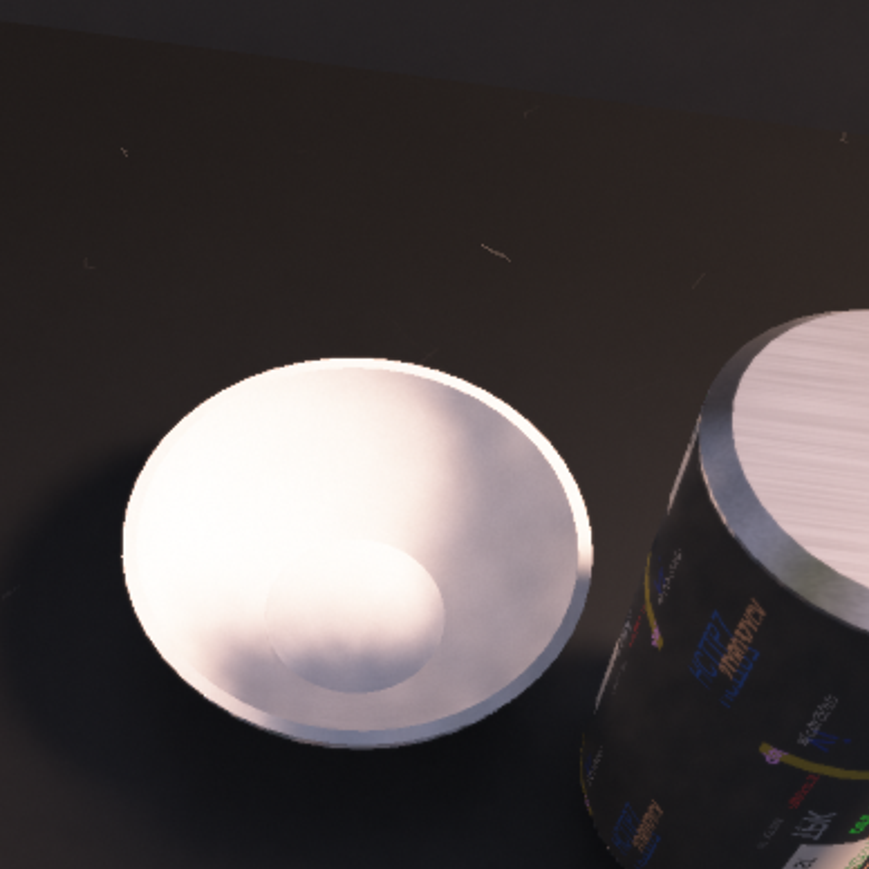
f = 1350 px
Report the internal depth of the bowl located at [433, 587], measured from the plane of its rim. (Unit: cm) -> 3.4 cm.
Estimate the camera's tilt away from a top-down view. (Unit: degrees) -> 40 degrees.
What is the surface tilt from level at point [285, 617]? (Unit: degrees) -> 0 degrees.
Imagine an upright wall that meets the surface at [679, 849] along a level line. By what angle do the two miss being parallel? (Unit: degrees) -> 0 degrees.
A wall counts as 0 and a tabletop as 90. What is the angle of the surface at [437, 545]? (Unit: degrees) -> 48 degrees.
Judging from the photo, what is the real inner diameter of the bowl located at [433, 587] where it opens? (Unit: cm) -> 9.6 cm.
